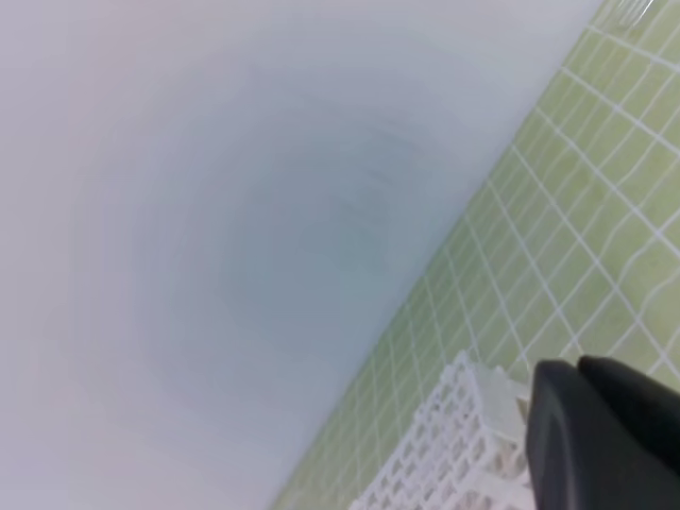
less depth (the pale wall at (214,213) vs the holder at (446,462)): The holder
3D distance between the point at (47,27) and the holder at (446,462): 0.602 m
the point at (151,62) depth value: 0.712 m
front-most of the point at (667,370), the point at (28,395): The point at (667,370)
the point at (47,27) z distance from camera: 0.692 m
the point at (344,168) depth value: 0.776 m
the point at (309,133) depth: 0.755 m
